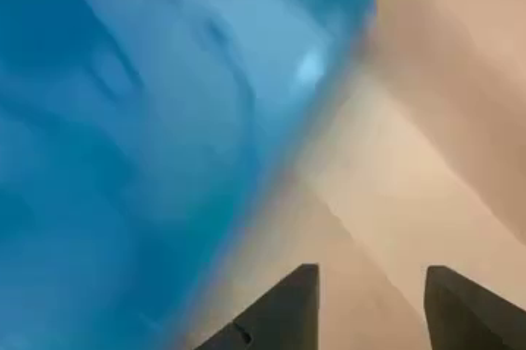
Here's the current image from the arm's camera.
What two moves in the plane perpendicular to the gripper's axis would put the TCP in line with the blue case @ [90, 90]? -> 10.0 centimeters to the left, 3.2 centimeters up
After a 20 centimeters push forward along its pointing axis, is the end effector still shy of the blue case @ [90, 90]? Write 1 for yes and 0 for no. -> 0
